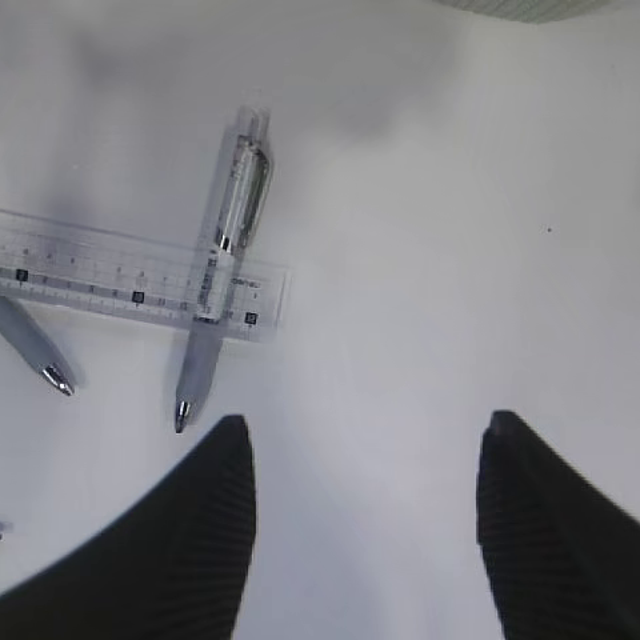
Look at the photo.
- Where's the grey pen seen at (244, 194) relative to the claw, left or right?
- Left
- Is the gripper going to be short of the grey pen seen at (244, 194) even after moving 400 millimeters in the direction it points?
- No
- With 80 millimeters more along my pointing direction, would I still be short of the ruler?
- Yes
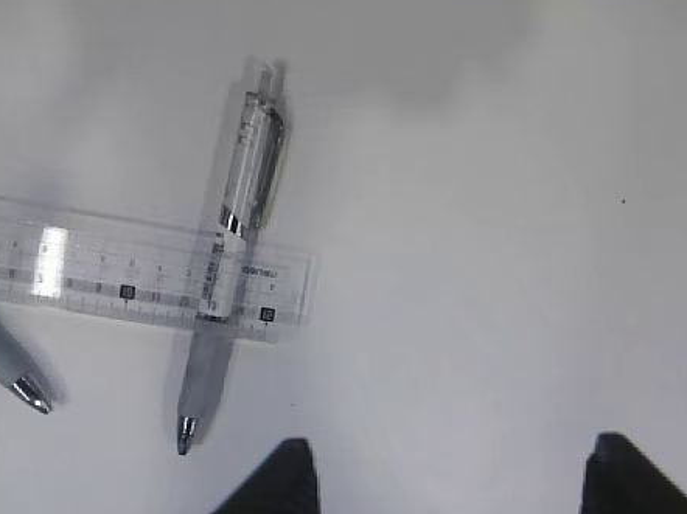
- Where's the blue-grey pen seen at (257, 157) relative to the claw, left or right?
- Left
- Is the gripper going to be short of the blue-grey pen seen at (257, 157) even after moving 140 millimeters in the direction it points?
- Yes
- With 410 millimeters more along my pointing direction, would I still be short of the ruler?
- No
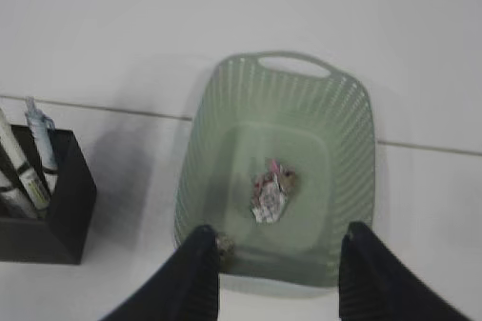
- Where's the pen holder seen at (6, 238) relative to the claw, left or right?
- Left
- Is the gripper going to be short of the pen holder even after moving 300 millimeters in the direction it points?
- No
